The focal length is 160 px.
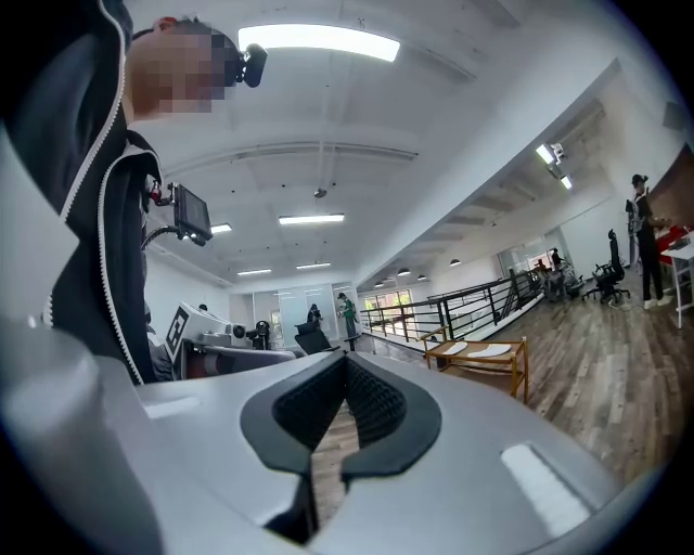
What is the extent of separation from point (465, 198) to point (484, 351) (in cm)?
178.8

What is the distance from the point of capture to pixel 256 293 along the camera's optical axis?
6171 mm

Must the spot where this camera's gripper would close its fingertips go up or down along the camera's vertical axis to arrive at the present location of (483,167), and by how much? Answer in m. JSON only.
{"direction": "up", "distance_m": 1.214}

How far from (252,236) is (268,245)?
812 mm

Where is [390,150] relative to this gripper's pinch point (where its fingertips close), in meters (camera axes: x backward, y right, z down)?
(-2.125, 0.687, -1.971)

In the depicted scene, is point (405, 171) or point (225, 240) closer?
point (405, 171)

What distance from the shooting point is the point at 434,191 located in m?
2.221

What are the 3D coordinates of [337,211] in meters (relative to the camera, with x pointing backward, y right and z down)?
(-4.190, -0.277, -1.542)

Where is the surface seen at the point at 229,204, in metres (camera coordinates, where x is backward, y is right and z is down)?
(-3.004, -2.618, -1.451)

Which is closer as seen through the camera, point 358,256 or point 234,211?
point 234,211

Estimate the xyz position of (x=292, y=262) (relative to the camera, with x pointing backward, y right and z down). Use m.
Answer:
(-6.633, -2.339, -0.305)

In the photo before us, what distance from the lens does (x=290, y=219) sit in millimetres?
2756

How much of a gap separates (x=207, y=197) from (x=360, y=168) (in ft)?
10.462

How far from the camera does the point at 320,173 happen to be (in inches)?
109.86

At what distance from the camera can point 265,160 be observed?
2.253 metres

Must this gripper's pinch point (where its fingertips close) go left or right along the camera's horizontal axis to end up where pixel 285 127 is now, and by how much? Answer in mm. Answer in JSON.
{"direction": "left", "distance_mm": 807}

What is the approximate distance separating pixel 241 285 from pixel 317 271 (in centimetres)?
324.2

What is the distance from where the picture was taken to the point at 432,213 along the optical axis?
7.707 feet

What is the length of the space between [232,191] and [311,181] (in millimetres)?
1622

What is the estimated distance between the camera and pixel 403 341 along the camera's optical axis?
3717 millimetres

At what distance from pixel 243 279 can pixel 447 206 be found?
714.6cm

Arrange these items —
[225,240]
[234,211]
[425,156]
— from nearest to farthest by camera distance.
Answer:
1. [425,156]
2. [234,211]
3. [225,240]

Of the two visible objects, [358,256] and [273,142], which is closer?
[273,142]

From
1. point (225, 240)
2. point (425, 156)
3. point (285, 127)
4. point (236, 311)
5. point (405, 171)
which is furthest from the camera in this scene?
point (236, 311)

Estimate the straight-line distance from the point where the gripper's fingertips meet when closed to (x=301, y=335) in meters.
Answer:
2.162

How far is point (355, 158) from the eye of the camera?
8.570 ft

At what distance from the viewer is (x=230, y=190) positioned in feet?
8.660
